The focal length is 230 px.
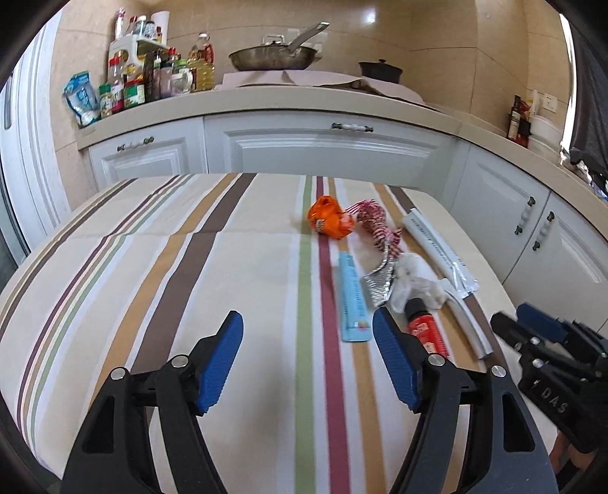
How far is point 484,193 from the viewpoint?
564mm

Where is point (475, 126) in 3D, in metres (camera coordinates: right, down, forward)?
(0.531, -0.408, 0.509)

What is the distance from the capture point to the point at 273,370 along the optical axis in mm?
144

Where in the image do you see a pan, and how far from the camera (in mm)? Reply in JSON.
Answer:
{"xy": [274, 56], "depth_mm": 533}

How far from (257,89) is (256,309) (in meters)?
0.517

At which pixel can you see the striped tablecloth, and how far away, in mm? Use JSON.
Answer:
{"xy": [171, 266], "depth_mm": 215}

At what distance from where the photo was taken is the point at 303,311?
18.7cm

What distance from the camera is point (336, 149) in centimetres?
60.2

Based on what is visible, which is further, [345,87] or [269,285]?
[345,87]

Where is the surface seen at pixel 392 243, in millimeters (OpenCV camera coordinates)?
(94, -14, 246)

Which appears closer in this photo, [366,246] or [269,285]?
[269,285]

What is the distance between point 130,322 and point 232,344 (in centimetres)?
13.5

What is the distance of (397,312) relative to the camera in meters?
0.178

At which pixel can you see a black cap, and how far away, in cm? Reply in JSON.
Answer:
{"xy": [415, 308], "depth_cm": 17.1}

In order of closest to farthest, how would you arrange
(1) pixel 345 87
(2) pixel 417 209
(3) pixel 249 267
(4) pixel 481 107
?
(3) pixel 249 267 → (2) pixel 417 209 → (1) pixel 345 87 → (4) pixel 481 107

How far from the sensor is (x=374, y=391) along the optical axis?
0.134 m

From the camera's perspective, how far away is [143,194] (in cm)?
35.8

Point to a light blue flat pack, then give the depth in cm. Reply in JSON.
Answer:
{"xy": [353, 300], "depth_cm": 18.6}

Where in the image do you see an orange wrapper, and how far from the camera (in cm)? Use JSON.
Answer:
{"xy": [329, 222], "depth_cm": 25.3}

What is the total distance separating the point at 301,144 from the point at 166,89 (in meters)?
0.446

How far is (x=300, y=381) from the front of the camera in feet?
0.458

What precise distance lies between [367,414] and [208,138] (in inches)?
25.03

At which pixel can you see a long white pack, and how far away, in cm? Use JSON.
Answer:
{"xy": [436, 243], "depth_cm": 24.5}
